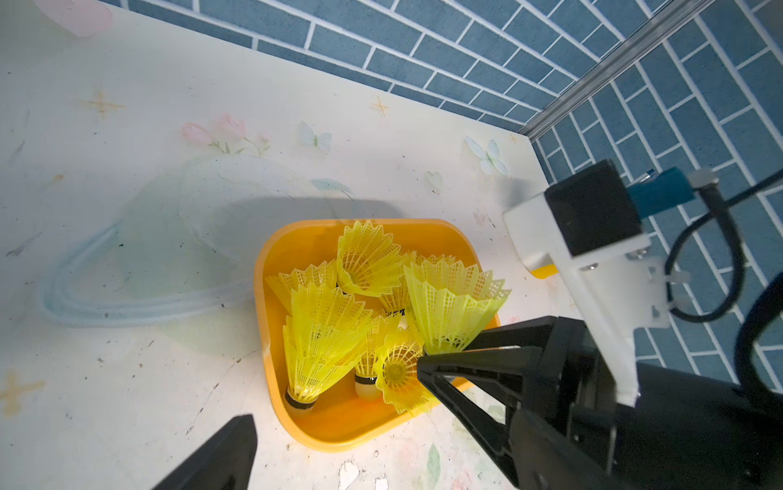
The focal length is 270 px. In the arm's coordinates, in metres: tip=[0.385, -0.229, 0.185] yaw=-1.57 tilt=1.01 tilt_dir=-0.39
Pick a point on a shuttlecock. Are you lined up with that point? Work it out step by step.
Shuttlecock: pixel (458, 298)
Going straight down, the gripper lands at: (283, 406)
Offset right in the image ~ 0.073 m
Offset up in the image ~ 0.059 m
Image right, in the arm's axes = (cos(yaw), sin(yaw)) = (cos(-1.57), sin(-1.57)) = (0.001, -1.000)
Image up, in the arm's axes = (-sin(yaw), cos(yaw)) = (1.000, 0.001)
Move = offset right * image right + offset up * image up = 0.073 * (0.001, -1.000) + 0.059 * (1.000, 0.001) = (0.059, -0.073) m
Target = tip + move = (0.385, -0.229) + (0.059, -0.073) = (0.444, -0.302) m
Distance to move = sqrt(0.059**2 + (-0.073)**2) = 0.094 m
Lined up (within 0.02 m)? 0.094 >= 0.02, so no
